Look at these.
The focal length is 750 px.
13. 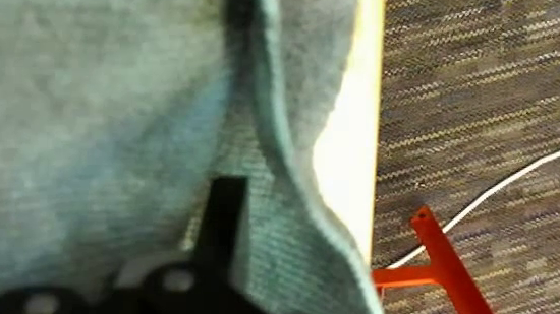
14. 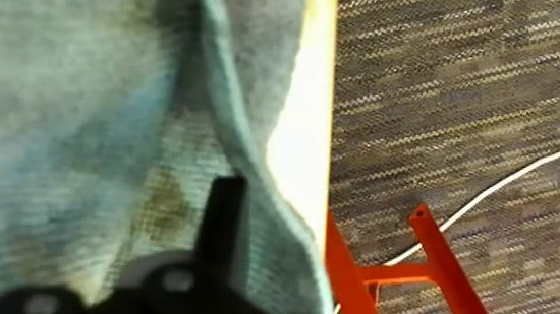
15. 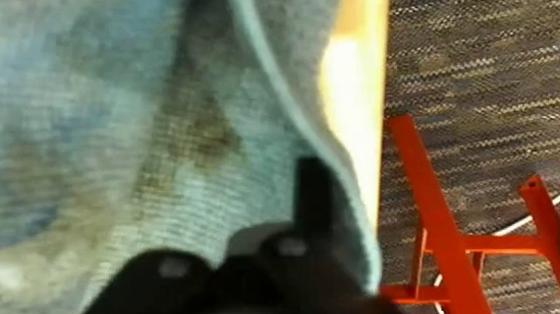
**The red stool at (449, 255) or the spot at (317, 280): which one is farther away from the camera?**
the red stool at (449, 255)

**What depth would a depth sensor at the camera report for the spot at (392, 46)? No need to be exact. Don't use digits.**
forty-nine inches

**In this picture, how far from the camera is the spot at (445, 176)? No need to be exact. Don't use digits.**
fifty-four inches

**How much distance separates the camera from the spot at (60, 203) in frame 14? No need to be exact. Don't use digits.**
five inches

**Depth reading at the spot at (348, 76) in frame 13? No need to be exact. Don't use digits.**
seven inches

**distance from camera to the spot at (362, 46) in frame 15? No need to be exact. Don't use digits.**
six inches

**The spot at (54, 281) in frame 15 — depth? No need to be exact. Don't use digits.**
six inches

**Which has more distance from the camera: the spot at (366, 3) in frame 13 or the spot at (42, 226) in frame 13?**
the spot at (366, 3) in frame 13

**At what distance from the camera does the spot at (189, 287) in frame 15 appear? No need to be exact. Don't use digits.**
four inches

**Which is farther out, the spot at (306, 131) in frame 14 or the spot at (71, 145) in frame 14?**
the spot at (306, 131) in frame 14

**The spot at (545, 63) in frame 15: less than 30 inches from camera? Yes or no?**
no

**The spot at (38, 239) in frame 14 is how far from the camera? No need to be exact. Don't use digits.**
five inches

